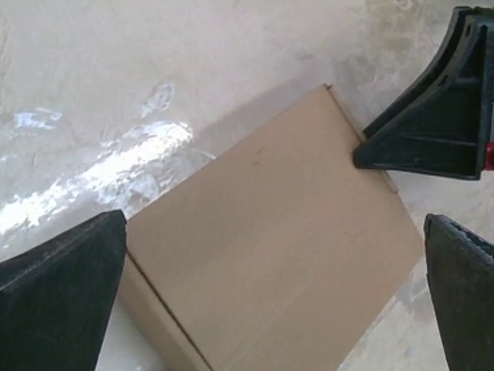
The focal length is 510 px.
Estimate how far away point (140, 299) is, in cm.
24.9
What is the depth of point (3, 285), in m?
0.089
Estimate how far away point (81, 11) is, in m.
0.320
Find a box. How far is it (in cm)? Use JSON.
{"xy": [267, 261], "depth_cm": 28.8}
